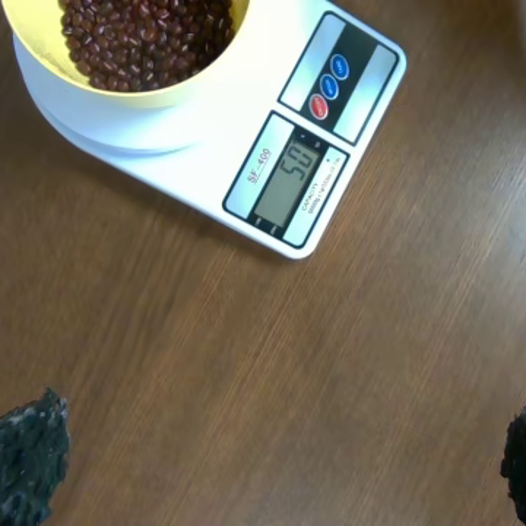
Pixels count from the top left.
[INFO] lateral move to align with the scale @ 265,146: Left 2 cm.
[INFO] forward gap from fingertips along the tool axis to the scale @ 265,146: 22 cm.
